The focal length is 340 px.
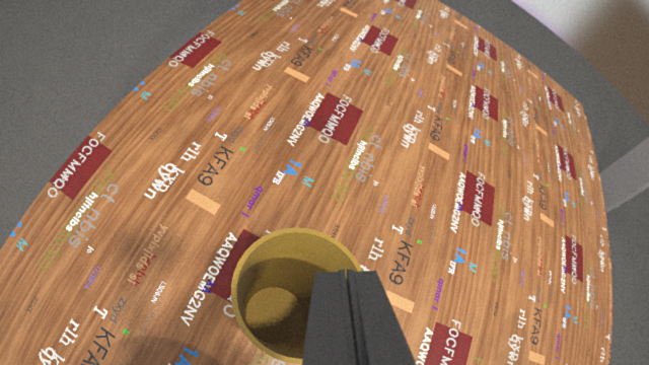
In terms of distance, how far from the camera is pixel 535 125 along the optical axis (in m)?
0.550

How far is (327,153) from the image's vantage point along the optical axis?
0.370 metres

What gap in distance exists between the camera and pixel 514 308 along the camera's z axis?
1.118 feet

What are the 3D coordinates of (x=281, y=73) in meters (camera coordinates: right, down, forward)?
(-0.055, -0.138, 0.411)

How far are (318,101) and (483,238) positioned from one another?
26.2cm

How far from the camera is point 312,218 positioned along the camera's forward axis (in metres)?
0.326

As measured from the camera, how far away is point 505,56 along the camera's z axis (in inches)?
25.84

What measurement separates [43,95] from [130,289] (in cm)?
135.1

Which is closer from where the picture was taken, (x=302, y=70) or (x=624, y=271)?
(x=302, y=70)

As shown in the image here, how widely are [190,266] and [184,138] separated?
5.29 inches

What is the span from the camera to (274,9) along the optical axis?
0.480 m

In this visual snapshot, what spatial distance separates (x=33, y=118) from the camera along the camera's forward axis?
3.193ft

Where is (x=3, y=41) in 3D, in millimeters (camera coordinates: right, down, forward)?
(-1665, -734, 1074)

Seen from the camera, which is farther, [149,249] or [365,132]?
[365,132]

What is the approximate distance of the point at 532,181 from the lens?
0.463 m

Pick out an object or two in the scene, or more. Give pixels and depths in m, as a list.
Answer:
- cup (283, 287): 0.277 m

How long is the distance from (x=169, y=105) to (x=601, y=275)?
68.7cm

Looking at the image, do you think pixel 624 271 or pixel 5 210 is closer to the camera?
pixel 5 210
